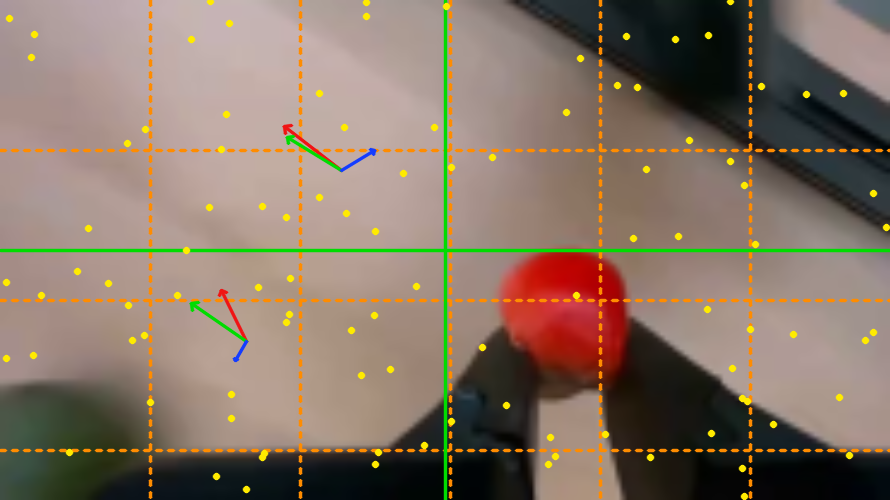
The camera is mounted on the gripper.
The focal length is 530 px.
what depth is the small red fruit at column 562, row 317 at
3.5 inches
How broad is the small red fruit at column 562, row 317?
0.9 inches
